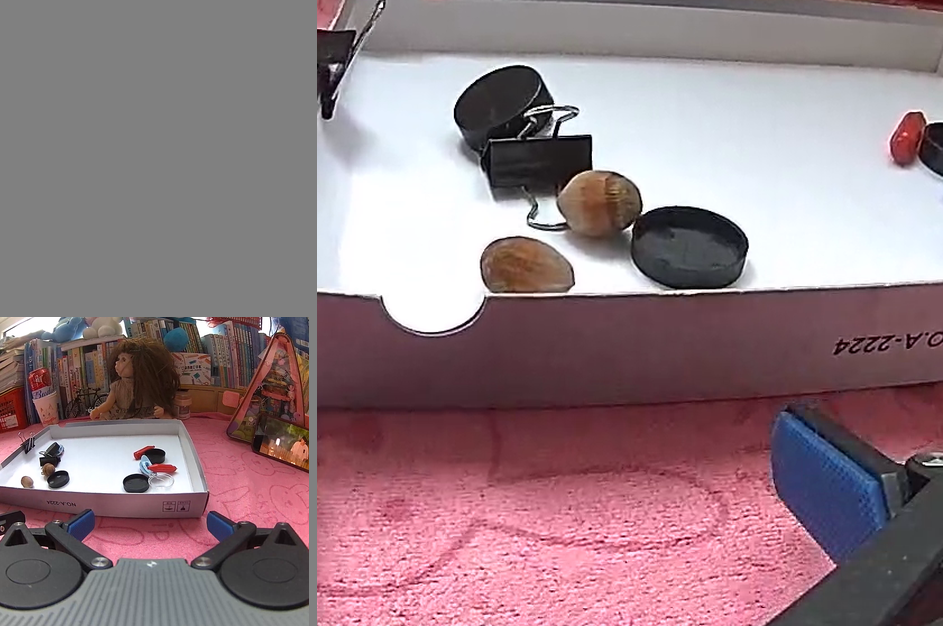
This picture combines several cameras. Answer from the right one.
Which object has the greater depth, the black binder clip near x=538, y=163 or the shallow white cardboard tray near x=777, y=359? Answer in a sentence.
The black binder clip is the farther one.

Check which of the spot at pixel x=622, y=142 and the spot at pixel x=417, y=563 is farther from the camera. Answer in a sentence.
I'd go with the spot at pixel x=622, y=142.

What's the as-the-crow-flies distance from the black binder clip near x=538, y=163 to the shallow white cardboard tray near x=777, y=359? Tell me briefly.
About 10.7 cm.

